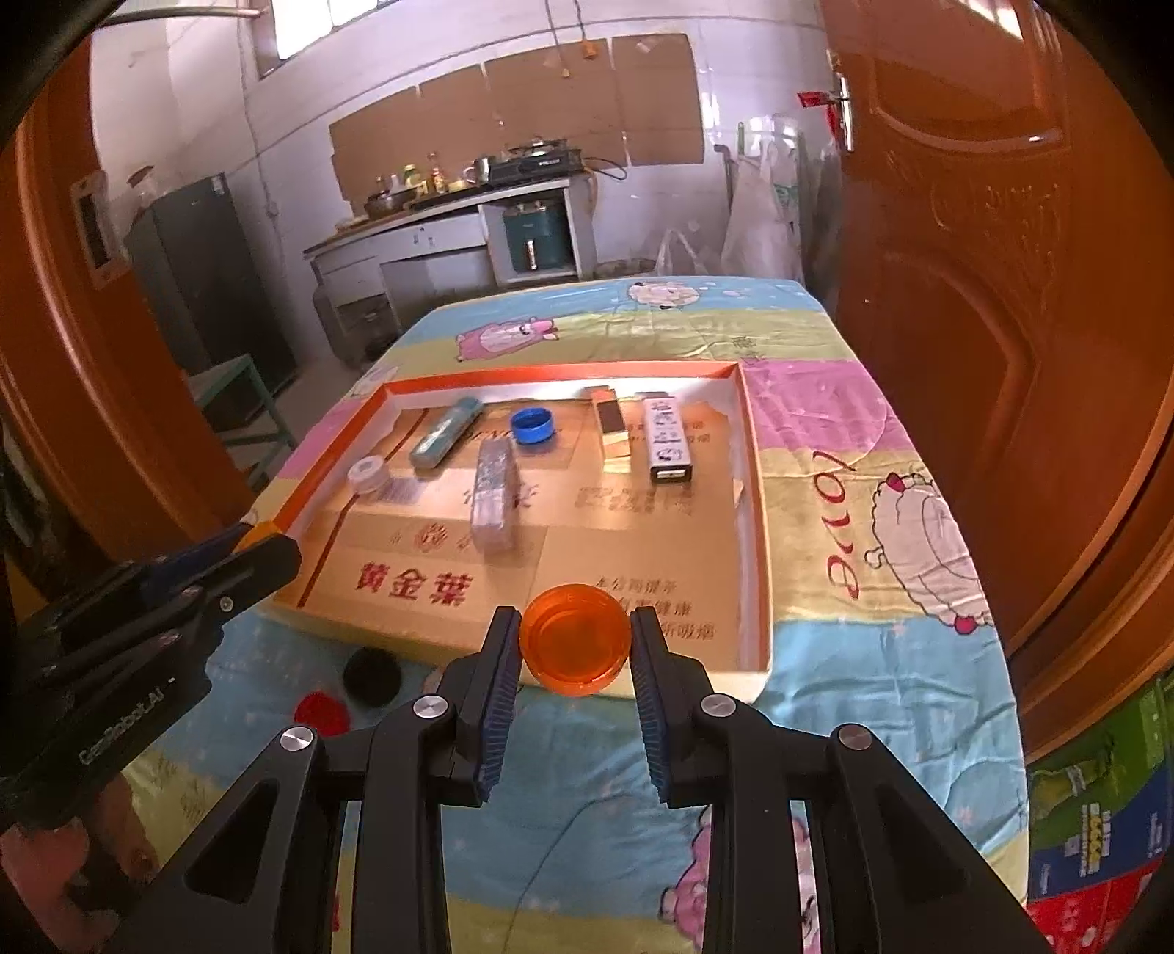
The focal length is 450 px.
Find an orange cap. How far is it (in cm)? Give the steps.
Position in the image: (577, 634)
Endpoints: (575, 583), (575, 696)
Span in pixels = 696 − 583 = 113 px
True span ≈ 3.2 cm
Depth = focal length × true span ÷ span in pixels = 450 × 3.2 ÷ 113 = 12.7 cm
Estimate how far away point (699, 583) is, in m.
0.212
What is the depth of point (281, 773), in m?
0.054
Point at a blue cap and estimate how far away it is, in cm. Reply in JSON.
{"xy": [532, 425], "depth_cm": 31.8}
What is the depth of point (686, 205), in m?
1.614
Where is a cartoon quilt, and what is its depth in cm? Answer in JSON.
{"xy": [572, 859], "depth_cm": 13.2}
